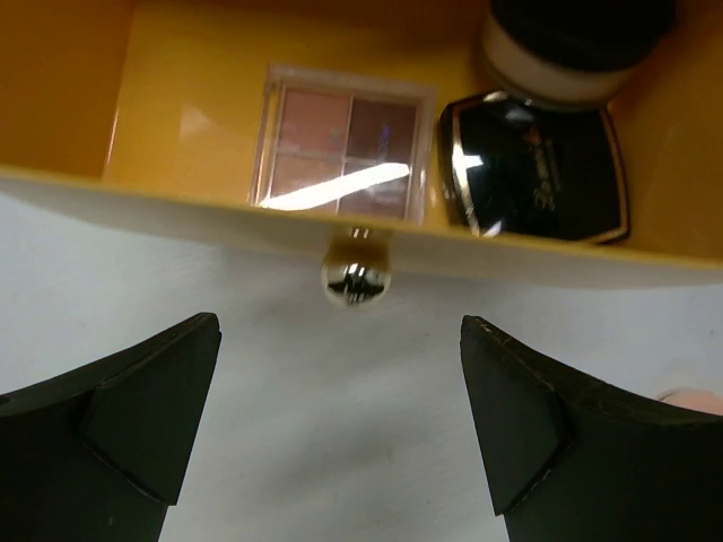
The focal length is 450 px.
please estimate depth for pixel column 472, row 32
Give it in centimeters. Format: JSON -> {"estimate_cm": 18.4}
camera to pixel column 482, row 117 distance pls
Give it in centimeters. Format: JSON -> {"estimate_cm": 17.2}
Find the depth of pixel column 284, row 120. Give it in centimeters. Format: JSON -> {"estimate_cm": 17.8}
Which is closer to where the photo was taken from, pixel column 505, row 410 or pixel column 715, row 303? Format: JSON -> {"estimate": "pixel column 505, row 410"}
